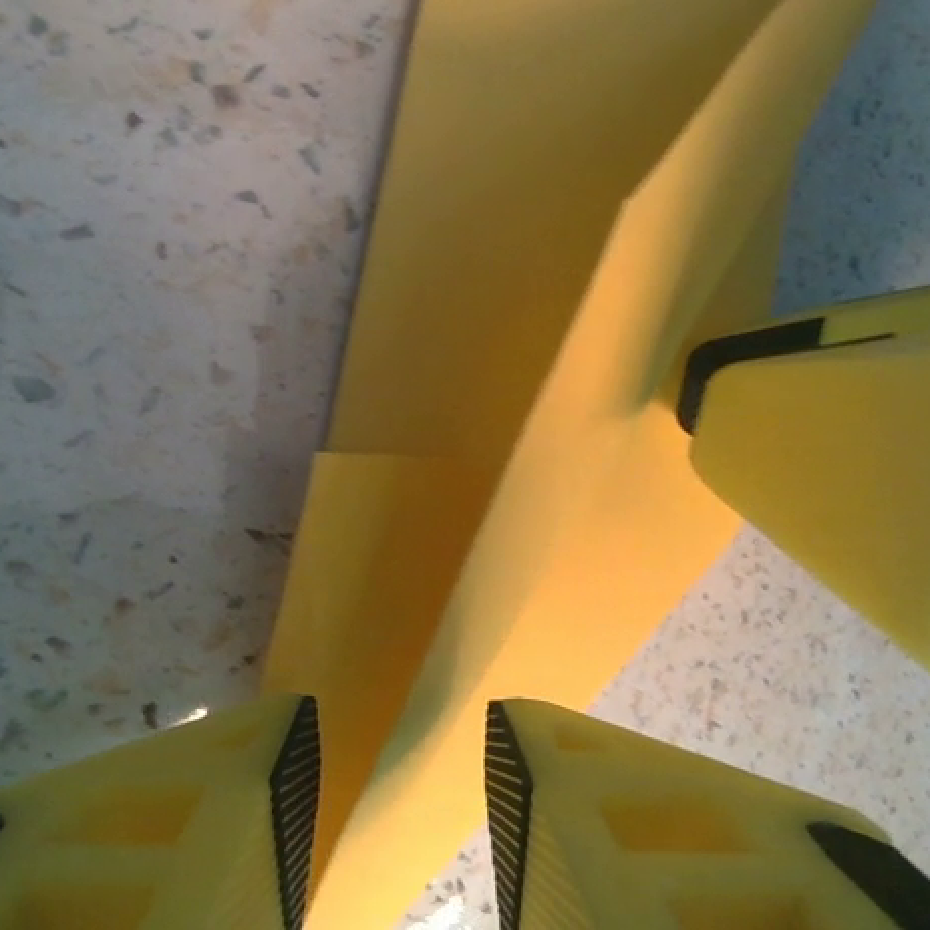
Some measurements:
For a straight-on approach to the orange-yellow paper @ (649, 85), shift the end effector 1.5 in to the right and 2.7 in up.
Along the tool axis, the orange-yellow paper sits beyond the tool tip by 2.9 in.
